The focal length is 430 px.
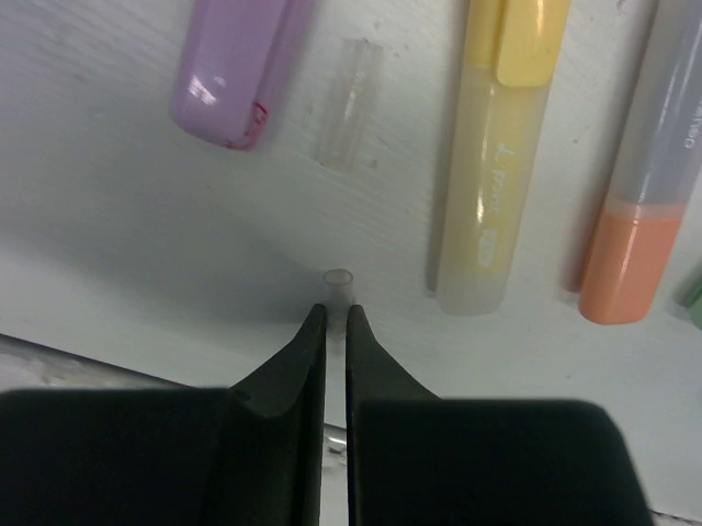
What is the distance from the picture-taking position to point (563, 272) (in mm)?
154

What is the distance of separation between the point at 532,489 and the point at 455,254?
109 mm

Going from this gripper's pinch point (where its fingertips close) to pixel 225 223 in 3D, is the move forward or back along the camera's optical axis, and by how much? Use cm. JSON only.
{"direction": "back", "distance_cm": 1.9}

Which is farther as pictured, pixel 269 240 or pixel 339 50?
pixel 269 240

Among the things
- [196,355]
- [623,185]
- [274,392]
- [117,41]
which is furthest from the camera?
[196,355]

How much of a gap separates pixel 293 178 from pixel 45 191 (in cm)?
6.9

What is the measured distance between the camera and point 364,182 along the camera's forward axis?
0.128 meters

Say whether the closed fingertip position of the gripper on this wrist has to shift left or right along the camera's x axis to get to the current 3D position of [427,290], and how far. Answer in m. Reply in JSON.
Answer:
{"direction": "right", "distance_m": 0.033}

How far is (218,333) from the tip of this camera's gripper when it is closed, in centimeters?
4.0

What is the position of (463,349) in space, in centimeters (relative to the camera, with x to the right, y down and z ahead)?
(4.1, 3.2, 16.7)

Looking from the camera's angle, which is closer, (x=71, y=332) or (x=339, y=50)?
(x=339, y=50)

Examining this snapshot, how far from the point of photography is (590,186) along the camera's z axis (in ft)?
0.451

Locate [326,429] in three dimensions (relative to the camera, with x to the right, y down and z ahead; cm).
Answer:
(-1.4, 7.0, 18.4)

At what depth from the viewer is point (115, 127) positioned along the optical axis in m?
0.112

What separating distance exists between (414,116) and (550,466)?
105 mm

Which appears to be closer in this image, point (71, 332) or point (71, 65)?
point (71, 65)

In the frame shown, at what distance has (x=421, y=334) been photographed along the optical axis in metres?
0.160

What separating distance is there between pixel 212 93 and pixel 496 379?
0.492 ft

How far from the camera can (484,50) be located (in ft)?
0.334

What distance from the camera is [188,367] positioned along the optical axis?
0.155 m

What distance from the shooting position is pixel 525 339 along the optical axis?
6.62 inches

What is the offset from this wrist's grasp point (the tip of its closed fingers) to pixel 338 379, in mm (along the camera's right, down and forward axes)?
(1, 20, 20)

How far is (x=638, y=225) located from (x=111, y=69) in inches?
6.00

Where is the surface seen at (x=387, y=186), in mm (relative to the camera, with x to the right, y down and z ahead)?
(9, -24, 129)

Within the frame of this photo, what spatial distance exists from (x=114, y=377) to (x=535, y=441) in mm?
158

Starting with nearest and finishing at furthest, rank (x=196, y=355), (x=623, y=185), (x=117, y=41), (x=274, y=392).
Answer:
(x=274, y=392), (x=117, y=41), (x=623, y=185), (x=196, y=355)

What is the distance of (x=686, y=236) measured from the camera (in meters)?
0.152
